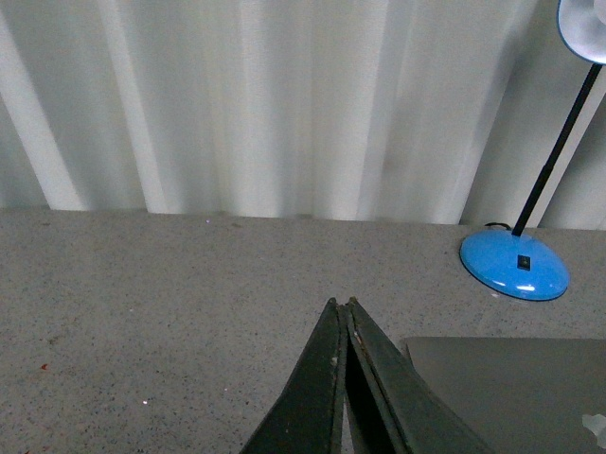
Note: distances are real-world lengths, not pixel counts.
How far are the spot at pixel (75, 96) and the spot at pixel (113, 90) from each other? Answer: 5.3 centimeters
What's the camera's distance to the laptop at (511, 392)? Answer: 35.3 centimeters
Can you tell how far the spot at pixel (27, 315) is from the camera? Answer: 40.9 centimeters
